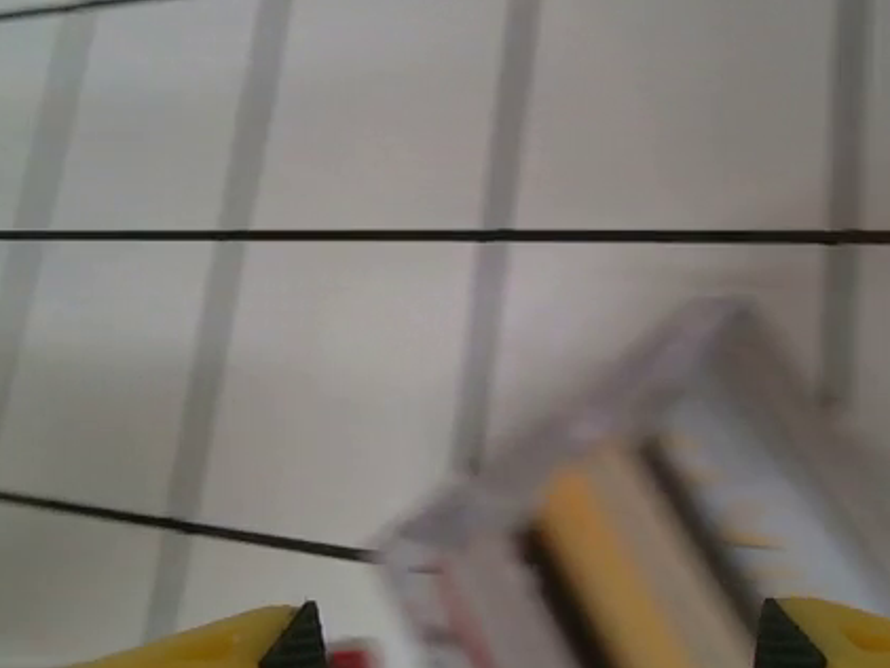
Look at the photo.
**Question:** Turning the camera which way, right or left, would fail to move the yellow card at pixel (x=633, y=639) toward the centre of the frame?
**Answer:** left

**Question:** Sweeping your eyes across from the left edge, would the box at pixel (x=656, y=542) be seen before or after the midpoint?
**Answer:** after

